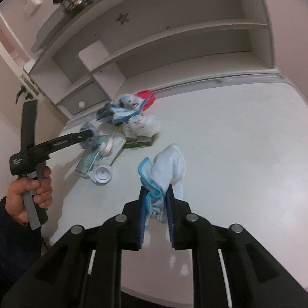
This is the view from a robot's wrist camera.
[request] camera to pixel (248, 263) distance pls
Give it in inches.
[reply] The camera's distance to pixel (248, 263) comes out to 1.5 inches.
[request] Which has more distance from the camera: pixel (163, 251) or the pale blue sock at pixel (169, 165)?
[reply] Given the pale blue sock at pixel (169, 165) and pixel (163, 251), the farther one from the lens is pixel (163, 251).
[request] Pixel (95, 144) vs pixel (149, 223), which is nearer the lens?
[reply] Of pixel (95, 144) and pixel (149, 223), the shallower in depth is pixel (149, 223).
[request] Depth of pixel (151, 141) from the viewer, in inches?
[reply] The depth at pixel (151, 141) is 10.0 inches.
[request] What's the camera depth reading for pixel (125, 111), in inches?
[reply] Along the camera's viewing axis, pixel (125, 111) is 10.0 inches out.
